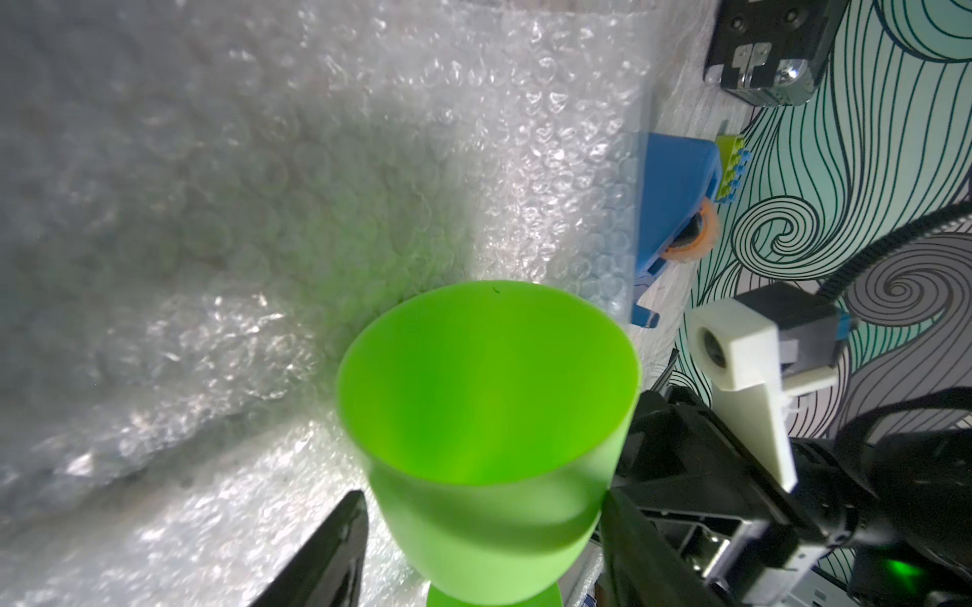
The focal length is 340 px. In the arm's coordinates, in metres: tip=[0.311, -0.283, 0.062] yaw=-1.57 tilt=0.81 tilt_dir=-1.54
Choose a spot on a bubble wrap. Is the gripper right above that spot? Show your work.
Bubble wrap: at (268, 165)
Going straight down, the gripper lands at: (479, 501)
Offset right in the image ≈ -0.018 m
Offset up in the image ≈ 0.081 m
Image right, in the arm's axes = (cos(yaw), sin(yaw)) = (cos(-1.57), sin(-1.57)) = (0.001, -1.000)
Image up, in the arm's axes = (-sin(yaw), cos(yaw)) = (1.000, 0.001)
Move = offset right × image right + offset up × image up = -0.018 × (0.001, -1.000) + 0.081 × (1.000, 0.001) = (0.081, 0.018) m
Target = tip + move = (0.311, -0.283) + (0.081, 0.018) = (0.392, -0.265) m
Distance to move = √(0.081² + 0.018²) = 0.083 m
Lined up (within 0.02 m)? 0.083 ≥ 0.02, so no
